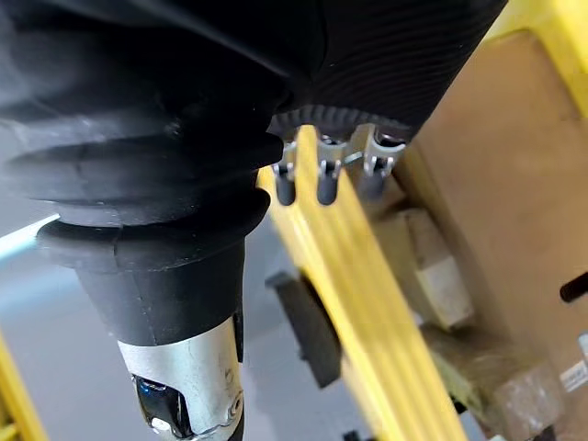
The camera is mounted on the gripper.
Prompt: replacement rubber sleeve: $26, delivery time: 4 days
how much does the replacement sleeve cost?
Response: the replacement sleeve costs $26.

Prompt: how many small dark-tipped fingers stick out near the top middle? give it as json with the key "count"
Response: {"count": 3}

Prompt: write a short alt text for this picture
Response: a black ribbed rubber sleeve and small gripper fingers hang above a yellow frame and some boxes.

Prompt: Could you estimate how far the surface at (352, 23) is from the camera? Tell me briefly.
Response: The z-distance from the camera to the surface at (352, 23) is 6.1 centimeters.

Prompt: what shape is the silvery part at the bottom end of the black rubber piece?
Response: roughly a cylinder

